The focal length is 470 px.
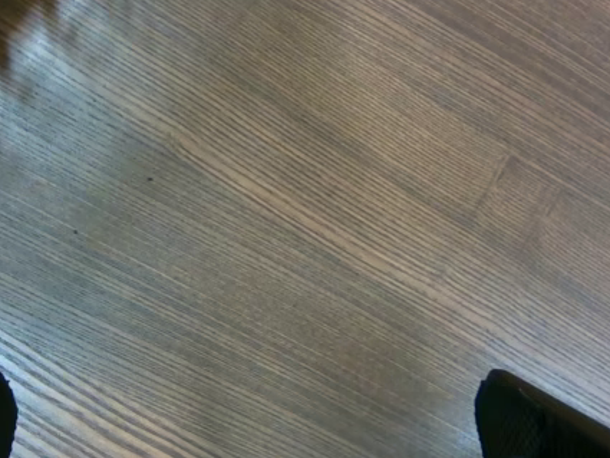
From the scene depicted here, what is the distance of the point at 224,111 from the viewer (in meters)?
0.244

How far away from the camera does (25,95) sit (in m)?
0.221

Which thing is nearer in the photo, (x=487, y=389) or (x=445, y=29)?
(x=487, y=389)

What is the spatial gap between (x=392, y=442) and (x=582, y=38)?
0.838 feet

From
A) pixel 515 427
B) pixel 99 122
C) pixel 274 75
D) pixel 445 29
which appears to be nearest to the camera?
pixel 515 427

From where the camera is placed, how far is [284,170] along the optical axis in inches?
9.84

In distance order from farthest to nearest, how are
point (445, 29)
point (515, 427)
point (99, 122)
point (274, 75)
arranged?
point (445, 29), point (274, 75), point (99, 122), point (515, 427)

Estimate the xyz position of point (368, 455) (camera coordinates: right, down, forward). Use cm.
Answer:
(3.3, 12.3, 25.7)

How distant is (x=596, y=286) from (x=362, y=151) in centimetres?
15.8

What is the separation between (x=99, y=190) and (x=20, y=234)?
0.045 metres

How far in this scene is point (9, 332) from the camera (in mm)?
218

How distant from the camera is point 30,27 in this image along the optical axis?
0.223 meters

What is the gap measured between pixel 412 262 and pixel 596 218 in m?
0.114

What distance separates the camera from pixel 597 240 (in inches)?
11.39

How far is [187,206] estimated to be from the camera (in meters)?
0.238

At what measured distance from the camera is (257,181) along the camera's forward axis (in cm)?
24.7

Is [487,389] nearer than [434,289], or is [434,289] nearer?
[487,389]

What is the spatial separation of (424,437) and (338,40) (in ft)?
0.728

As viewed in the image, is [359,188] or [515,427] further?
[359,188]

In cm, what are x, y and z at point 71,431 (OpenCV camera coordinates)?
(-11.9, 10.3, 22.3)

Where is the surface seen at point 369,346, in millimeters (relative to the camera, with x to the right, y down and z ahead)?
(34, 64, 258)

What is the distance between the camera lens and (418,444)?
26.3 cm

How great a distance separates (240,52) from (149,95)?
0.175 ft
